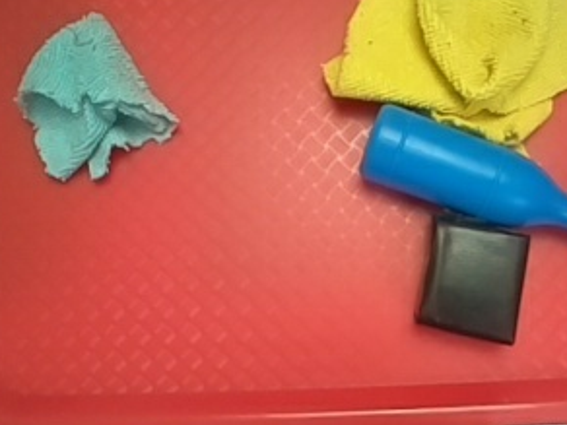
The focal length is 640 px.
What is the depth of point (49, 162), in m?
0.279
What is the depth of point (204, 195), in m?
0.283
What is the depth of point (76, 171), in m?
0.284
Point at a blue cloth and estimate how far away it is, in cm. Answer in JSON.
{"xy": [88, 99], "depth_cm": 26.1}
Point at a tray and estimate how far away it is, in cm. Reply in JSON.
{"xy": [272, 359], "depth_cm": 27.8}
